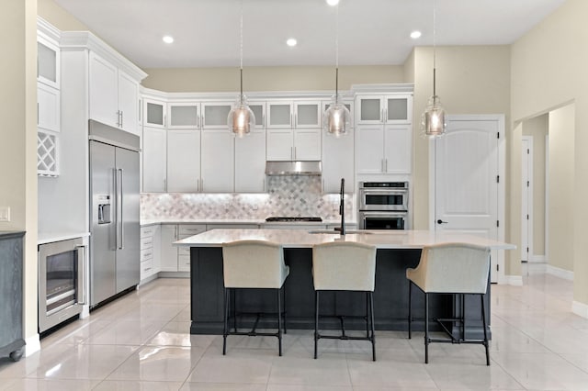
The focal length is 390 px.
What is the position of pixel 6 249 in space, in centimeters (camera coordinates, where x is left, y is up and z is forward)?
(218, -41, 296)

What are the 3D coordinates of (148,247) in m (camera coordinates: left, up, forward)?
(2.14, -0.76, 5.73)

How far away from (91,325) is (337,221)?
3.56 m

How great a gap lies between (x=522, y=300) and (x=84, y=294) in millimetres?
5110

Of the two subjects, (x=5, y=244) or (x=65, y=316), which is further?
(x=65, y=316)

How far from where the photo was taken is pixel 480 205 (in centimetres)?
566

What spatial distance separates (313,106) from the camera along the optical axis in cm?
614

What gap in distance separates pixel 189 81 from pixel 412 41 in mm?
3575

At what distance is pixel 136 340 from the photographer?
11.5 feet

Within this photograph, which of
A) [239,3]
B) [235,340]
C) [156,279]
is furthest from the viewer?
[156,279]

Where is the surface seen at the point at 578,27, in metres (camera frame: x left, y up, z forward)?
(-3.10, 1.83, 4.25)

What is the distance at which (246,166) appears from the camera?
20.3ft

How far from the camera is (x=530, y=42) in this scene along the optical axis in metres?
5.18

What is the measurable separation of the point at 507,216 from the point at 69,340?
5.63 meters

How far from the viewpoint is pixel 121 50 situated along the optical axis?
5836 millimetres

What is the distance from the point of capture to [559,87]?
4.59 m

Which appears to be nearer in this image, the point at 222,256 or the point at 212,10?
the point at 222,256

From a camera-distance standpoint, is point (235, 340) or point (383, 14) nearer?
point (235, 340)

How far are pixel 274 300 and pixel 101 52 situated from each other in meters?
3.38

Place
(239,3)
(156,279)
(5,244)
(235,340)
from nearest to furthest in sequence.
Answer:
(5,244), (235,340), (239,3), (156,279)

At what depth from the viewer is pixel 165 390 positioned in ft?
8.43

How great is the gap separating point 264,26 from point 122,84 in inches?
77.4

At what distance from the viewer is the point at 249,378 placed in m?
2.75
